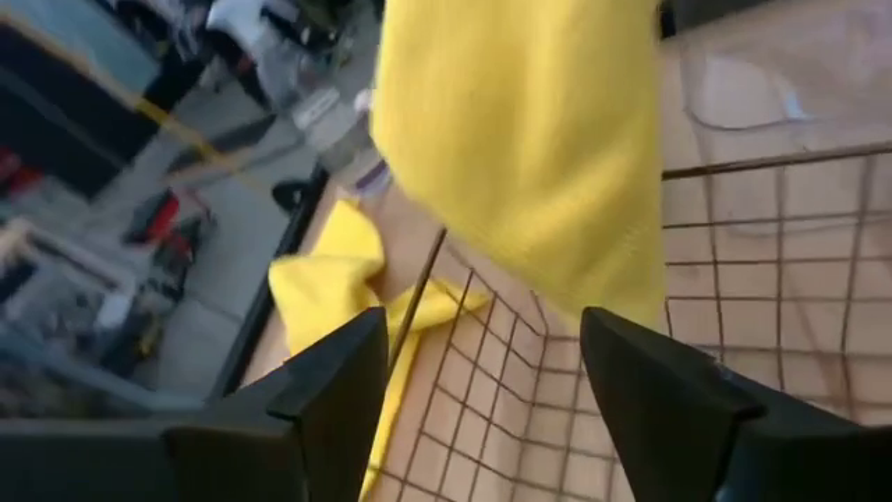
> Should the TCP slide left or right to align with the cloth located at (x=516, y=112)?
right
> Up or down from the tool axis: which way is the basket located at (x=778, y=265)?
down
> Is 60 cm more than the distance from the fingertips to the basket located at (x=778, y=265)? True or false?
true
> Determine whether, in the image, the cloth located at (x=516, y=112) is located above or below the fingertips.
above
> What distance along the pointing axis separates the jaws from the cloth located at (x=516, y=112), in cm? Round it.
5 cm
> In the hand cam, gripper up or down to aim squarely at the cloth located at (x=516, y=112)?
up
